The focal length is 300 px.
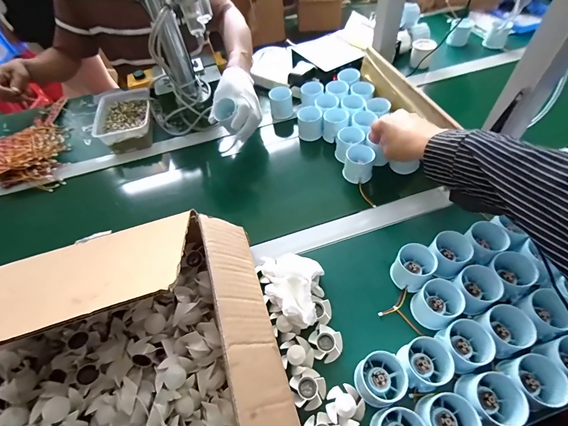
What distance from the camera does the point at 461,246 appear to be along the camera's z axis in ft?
1.455

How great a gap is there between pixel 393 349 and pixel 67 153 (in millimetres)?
773

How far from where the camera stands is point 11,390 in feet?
1.078

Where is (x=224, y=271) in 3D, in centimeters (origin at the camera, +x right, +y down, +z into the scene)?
(-7.2, 7.1, 37.1)

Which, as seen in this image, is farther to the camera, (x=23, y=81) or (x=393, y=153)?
(x=23, y=81)

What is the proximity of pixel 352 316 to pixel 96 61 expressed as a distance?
162.6cm

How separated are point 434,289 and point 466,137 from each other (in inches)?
8.30

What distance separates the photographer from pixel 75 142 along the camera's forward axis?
2.377 ft

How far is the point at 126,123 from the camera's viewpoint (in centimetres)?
71.4

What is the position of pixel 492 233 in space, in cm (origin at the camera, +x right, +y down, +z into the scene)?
(31.2, 3.0, 45.2)

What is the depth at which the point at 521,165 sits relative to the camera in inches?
12.71

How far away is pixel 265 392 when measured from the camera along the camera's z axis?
0.308 meters

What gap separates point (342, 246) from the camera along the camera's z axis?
1.766 ft

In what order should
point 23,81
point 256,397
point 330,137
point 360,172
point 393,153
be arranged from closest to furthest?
point 256,397, point 393,153, point 360,172, point 330,137, point 23,81

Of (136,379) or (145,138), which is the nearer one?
(136,379)

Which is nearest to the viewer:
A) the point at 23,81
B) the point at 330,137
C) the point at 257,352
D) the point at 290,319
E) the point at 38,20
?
the point at 257,352

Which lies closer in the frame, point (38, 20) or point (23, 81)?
point (23, 81)

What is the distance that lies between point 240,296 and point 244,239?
0.334ft

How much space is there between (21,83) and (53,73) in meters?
0.113

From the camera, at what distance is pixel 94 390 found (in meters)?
0.357

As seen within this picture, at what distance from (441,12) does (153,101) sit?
0.961 meters

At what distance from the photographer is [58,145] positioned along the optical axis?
69.1 cm

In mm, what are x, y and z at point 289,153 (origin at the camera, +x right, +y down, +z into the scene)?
(14, -162, 827)
